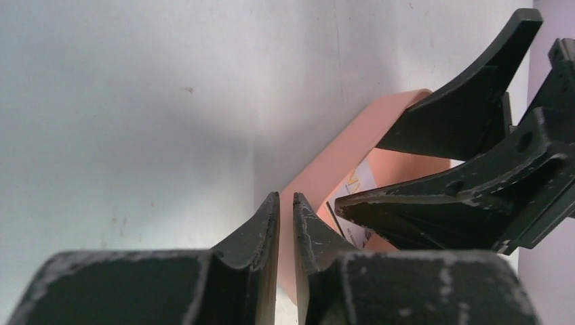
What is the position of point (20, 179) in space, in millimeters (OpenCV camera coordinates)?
(-98, 6, 106)

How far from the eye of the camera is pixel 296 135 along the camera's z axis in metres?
0.20

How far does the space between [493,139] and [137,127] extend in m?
0.20

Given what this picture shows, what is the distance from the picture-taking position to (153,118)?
0.14 meters

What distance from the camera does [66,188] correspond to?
115 mm

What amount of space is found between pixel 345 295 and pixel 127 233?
12.6cm

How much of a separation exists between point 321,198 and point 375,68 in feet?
0.49

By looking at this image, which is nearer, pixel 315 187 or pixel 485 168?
pixel 485 168

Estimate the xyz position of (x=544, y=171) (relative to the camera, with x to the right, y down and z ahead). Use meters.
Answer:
(0.087, 0.003, 0.098)

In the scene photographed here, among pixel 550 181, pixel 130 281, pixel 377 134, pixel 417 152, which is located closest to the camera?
pixel 130 281

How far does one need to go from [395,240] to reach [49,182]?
172 mm

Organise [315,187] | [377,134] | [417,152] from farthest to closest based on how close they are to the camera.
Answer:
1. [417,152]
2. [377,134]
3. [315,187]

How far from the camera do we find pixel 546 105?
0.396ft

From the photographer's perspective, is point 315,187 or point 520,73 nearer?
point 315,187

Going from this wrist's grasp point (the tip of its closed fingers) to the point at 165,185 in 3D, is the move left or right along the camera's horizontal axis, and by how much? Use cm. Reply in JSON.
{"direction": "left", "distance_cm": 5.8}

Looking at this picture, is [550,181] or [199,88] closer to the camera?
[550,181]

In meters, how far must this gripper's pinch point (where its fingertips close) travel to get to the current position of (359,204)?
0.05

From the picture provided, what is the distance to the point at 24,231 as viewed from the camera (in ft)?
0.35

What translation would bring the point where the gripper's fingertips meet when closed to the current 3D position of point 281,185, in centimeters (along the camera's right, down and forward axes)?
(-0.3, -0.4, 3.9)

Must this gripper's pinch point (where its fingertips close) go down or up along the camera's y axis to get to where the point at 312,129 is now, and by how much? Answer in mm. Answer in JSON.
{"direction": "up", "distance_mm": 42}

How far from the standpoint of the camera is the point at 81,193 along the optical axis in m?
0.12

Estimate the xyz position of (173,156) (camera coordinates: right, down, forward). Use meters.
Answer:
(-0.057, -0.003, 0.142)

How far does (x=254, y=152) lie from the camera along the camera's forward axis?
6.81 inches

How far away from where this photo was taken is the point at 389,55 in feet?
0.87

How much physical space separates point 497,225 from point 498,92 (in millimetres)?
92

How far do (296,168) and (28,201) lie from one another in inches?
5.34

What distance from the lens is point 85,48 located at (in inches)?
4.58
